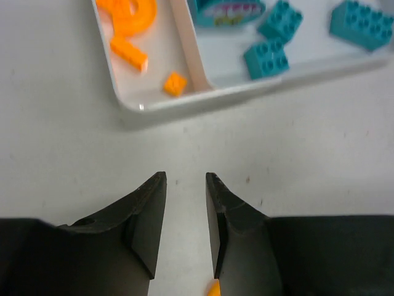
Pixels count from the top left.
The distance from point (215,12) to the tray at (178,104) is 0.089 m.
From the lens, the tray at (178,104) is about 0.182 m away.
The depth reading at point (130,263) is 0.075 m.
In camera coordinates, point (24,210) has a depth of 0.188 m.
